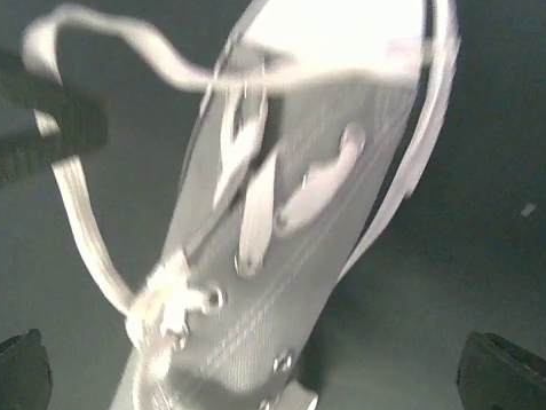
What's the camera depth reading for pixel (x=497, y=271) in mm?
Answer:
about 168 mm
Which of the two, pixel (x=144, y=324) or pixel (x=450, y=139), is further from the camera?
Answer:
pixel (x=450, y=139)
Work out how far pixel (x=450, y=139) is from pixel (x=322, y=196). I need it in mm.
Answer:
about 71 mm
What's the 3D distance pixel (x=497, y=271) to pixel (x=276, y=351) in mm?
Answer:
about 87 mm
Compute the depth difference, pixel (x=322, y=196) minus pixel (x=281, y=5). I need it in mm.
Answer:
about -27 mm
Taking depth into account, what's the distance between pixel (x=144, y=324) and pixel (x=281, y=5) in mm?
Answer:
about 121 mm
